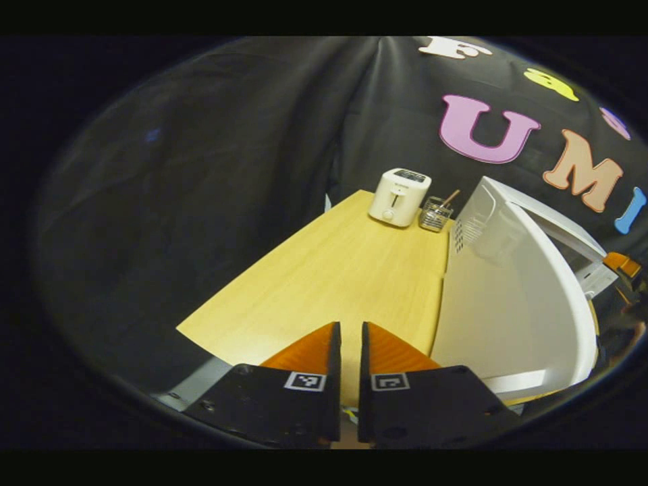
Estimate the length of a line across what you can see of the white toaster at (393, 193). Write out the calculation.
Physical size ≈ 12.0 cm
Edges: (377, 187), (419, 205)
Size in pixels = √((419 - 377)² + (205 - 187)²) = 46 px
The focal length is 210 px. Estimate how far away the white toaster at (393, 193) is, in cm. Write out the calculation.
Depth = focal length × physical size / size in pixels = 210 × 12.0 / 46 = 54.8 cm
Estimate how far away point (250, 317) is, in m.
0.280
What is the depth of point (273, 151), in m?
0.474
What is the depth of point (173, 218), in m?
0.324
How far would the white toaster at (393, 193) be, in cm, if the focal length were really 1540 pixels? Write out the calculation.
Depth = focal length × physical size / size in pixels = 1540 × 12.0 / 46 = 401.7 cm
